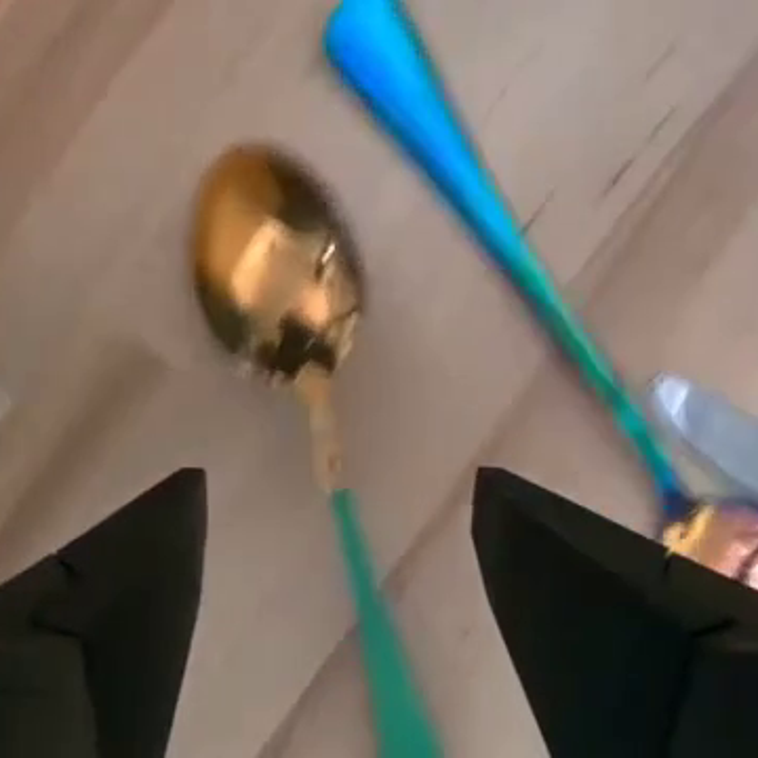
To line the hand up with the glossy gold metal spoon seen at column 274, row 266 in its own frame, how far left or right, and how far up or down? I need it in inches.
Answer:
0.5 inches left; 1.2 inches up
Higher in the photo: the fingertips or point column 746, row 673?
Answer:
the fingertips
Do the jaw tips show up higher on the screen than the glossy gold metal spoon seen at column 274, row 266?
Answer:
no
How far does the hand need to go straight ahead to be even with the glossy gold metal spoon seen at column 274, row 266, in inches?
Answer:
1.7 inches
